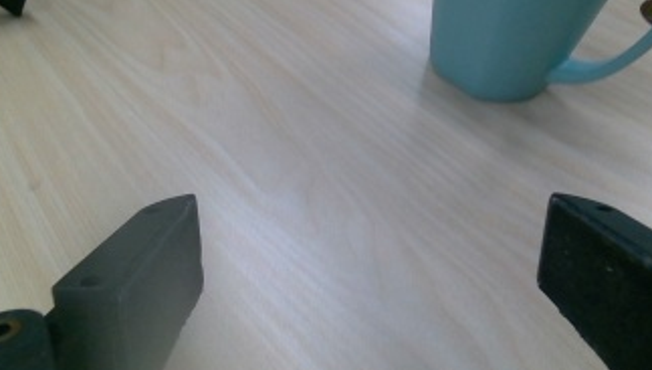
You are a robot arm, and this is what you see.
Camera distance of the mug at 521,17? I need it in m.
0.191 m
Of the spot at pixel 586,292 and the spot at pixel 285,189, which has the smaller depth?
the spot at pixel 586,292
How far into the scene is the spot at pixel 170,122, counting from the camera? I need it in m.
0.235 m
